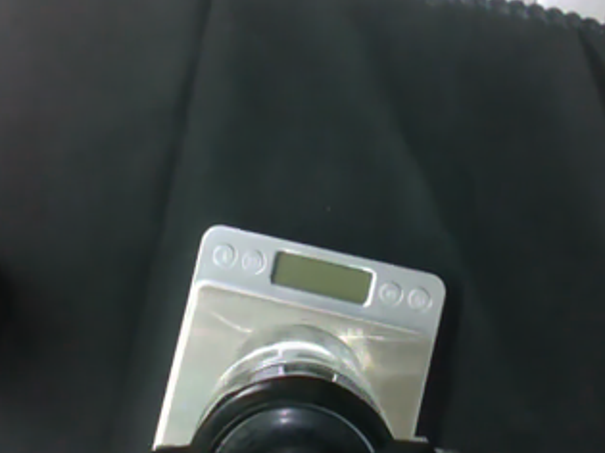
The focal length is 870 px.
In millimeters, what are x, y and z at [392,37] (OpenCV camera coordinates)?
(40, -83, 379)

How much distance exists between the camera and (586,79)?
1.240 ft

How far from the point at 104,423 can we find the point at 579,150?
0.237m

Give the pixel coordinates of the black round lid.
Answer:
(298, 425)

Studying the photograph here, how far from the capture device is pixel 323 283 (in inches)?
14.52

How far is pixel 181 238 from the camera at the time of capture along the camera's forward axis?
1.238 feet

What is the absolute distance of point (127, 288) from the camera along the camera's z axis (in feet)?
1.236

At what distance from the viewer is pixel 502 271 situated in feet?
1.243

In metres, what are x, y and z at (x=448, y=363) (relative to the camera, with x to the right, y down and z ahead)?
(0.064, 0.060, 0.378)

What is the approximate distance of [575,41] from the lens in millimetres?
377

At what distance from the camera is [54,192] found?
14.82 inches

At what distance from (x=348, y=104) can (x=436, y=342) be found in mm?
111

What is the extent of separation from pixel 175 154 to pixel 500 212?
0.472 ft

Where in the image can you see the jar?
(294, 367)

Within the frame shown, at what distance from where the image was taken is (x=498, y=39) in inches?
14.90

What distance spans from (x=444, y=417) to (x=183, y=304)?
12.4 centimetres
